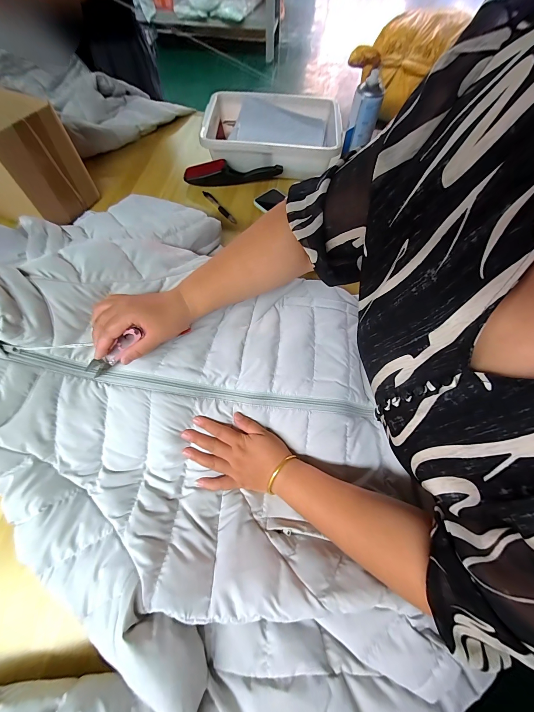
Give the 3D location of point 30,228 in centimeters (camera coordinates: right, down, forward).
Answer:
(-41.2, -22.1, 47.9)

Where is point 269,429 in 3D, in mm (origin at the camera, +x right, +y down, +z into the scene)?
(4, 110, 399)

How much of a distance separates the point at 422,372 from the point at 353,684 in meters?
0.324

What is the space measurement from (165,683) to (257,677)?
0.306 feet

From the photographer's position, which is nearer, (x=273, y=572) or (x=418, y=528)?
(x=418, y=528)

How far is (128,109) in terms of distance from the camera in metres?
0.781

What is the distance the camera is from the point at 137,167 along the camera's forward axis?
2.419ft

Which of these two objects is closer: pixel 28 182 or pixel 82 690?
pixel 82 690

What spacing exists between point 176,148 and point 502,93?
0.830m

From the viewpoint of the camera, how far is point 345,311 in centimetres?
46.4

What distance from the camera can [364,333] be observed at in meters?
0.304

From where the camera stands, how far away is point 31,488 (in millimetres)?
326

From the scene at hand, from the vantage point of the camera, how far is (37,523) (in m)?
0.314

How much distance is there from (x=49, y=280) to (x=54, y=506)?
0.910ft

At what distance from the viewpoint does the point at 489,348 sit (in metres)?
0.200

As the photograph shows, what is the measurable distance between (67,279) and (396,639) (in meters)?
0.560

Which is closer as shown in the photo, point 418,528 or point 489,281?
point 489,281

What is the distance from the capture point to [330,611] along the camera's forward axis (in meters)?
0.274

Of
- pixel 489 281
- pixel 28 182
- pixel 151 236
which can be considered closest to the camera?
pixel 489 281

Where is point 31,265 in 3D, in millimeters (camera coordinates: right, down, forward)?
(-287, -110, 335)

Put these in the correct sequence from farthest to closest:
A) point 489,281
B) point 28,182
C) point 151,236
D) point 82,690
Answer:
point 28,182
point 151,236
point 82,690
point 489,281

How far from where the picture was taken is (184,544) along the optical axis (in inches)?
12.47

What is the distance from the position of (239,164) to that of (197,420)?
0.638 m
